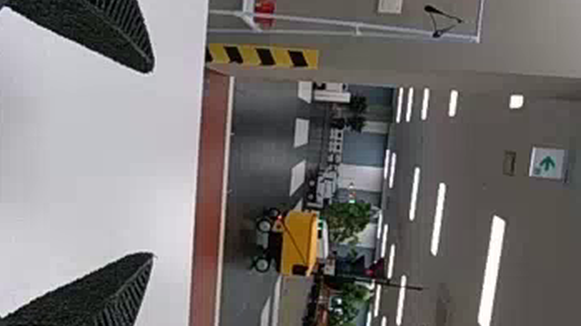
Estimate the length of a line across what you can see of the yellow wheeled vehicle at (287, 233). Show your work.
Actual size ≈ 74.1 cm
Opposite edges: (284, 273), (289, 212)
Size in the image = √((289 − 284)² + (273 − 212)²) = 61 px
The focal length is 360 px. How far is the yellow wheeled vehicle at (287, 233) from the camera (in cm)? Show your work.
Depth = focal length × actual size ÷ size in the image = 360 × 74.1 ÷ 61 = 437.3 cm
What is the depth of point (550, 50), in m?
1.811
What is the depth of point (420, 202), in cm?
800.2
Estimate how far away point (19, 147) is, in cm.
24.1
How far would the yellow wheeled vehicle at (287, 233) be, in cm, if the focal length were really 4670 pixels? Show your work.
Depth = focal length × actual size ÷ size in the image = 4670 × 74.1 ÷ 61 = 5672.9 cm
